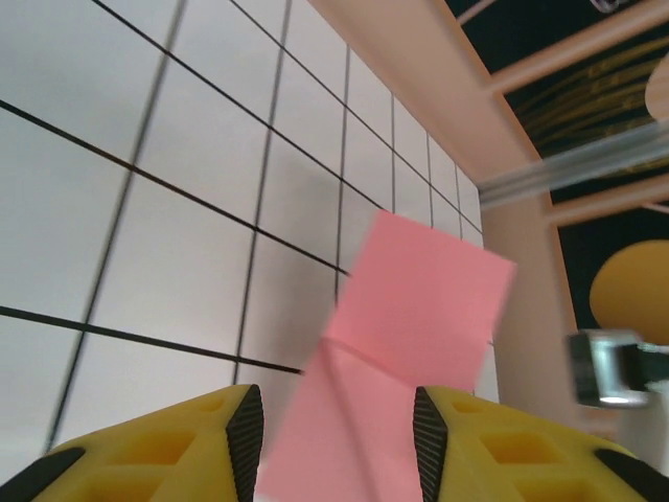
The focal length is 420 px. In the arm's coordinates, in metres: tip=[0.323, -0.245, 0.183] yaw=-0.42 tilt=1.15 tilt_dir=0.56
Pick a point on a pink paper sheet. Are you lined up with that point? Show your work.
Pink paper sheet: pixel (412, 324)
Spot straight below the gripper: (53, 413)
Offset right in the picture ≈ 0.142 m
Offset up in the picture ≈ 0.052 m
Picture right, in the arm's axes = (cos(yaw), sin(yaw)) = (cos(-0.42), sin(-0.42)) = (0.913, -0.408)
Picture up, in the arm's axes = (-sin(yaw), cos(yaw)) = (0.408, 0.913)
Move = offset right · picture right + offset up · picture up = 0.142 · (0.913, -0.408) + 0.052 · (0.408, 0.913) = (0.151, -0.010) m
Target = tip + move = (0.323, -0.245) + (0.151, -0.010) = (0.474, -0.255) m
Distance to move = √(0.151² + (-0.010)²) = 0.151 m
Lined up (within 0.02 m)? 0.151 ≥ 0.02, so no
